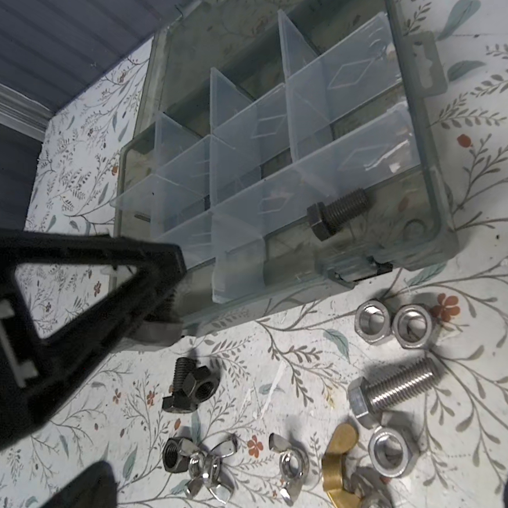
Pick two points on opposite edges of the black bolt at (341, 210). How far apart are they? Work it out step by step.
Actual size ≈ 4.2 cm
Endpoints: (310, 226), (368, 197)
Size in pixels = √((368 − 310)² + (226 − 197)²) = 65 px
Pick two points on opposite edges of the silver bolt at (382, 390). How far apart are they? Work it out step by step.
Actual size ≈ 5.1 cm
Endpoints: (352, 412), (430, 357)
Size in pixels = √((430 − 352)² + (412 − 357)²) = 95 px
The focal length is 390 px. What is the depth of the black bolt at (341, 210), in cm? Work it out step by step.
Depth = focal length × actual size ÷ size in pixels = 390 × 4.2 ÷ 65 = 25.2 cm
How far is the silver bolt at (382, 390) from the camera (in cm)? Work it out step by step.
Depth = focal length × actual size ÷ size in pixels = 390 × 5.1 ÷ 95 = 20.9 cm
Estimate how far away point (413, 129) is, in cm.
21.3
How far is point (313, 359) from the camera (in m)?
0.269
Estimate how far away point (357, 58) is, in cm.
24.9
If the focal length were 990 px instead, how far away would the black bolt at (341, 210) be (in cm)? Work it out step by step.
Depth = focal length × actual size ÷ size in pixels = 990 × 4.2 ÷ 65 = 64.0 cm
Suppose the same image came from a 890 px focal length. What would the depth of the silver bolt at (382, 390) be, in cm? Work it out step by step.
Depth = focal length × actual size ÷ size in pixels = 890 × 5.1 ÷ 95 = 47.8 cm
